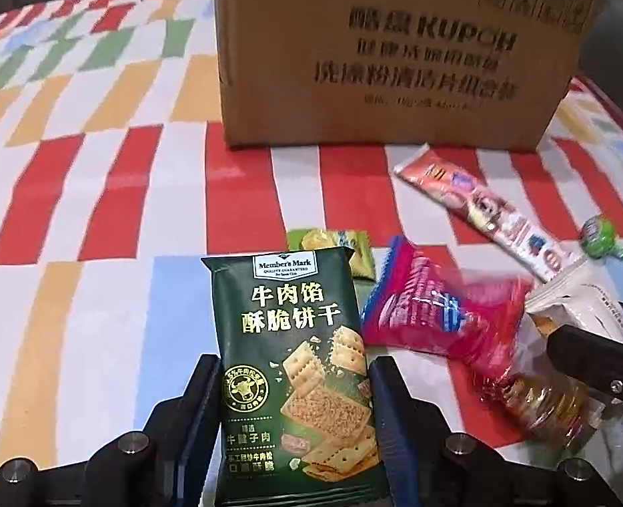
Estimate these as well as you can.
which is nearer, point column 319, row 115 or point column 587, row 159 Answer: point column 319, row 115
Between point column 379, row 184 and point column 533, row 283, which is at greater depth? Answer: point column 379, row 184
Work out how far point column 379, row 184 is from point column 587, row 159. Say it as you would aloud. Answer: twenty-one centimetres
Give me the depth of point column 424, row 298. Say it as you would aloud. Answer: seventeen centimetres
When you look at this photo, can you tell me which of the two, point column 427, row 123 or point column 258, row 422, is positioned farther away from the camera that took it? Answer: point column 427, row 123
